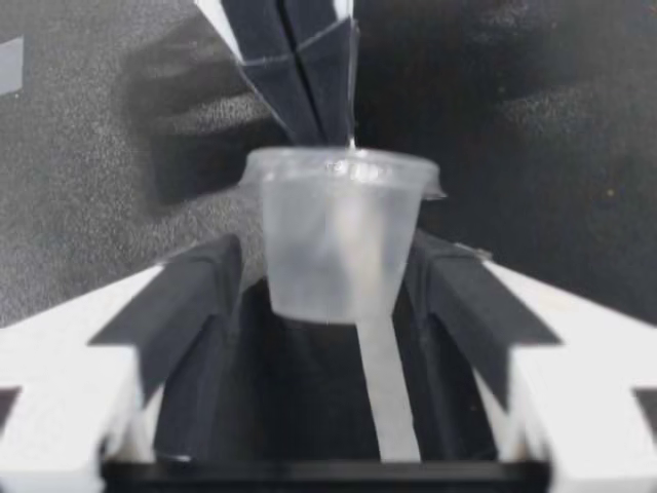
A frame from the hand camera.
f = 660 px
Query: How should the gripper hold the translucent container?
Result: Gently, without squeezing its sides
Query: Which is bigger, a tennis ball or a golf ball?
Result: A tennis ball
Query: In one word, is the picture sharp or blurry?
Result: Blurry
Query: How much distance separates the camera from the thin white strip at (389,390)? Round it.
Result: 0.15 m.
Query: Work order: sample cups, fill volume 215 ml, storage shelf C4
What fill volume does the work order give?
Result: 215 ml
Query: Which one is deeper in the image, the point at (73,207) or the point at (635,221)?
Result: The point at (73,207).
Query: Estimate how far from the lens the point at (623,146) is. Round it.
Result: 0.15 m.
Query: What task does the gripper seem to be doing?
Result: Grasping or moving a small container
